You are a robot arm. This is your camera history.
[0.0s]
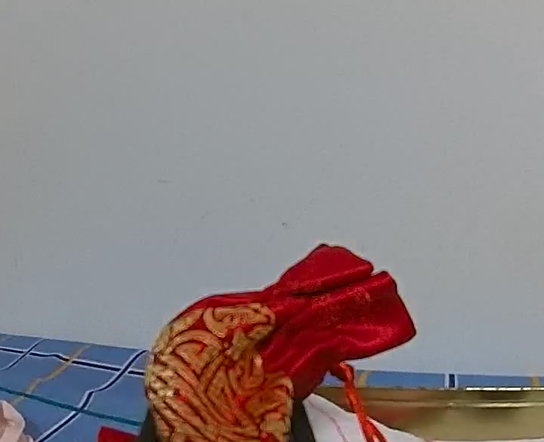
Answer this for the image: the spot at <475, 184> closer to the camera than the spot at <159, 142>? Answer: Yes.
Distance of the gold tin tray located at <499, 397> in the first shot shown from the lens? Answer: Its depth is about 33.0 cm.
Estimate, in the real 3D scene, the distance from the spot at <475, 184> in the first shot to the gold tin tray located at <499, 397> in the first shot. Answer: Looks like 17.3 cm.
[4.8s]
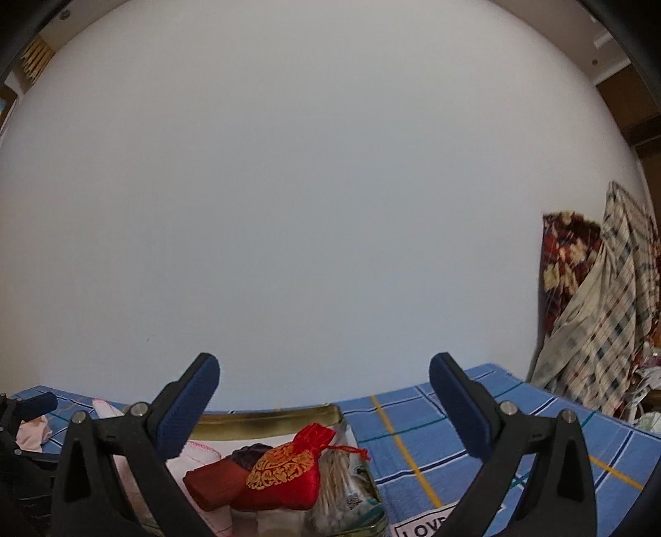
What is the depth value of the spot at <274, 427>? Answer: About 28.0 cm.
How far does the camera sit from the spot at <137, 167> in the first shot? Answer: Looks like 42.6 cm.
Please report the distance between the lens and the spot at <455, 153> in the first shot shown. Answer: Approximately 33.2 cm.
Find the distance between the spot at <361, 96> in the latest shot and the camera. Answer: I'd say 33.9 cm.
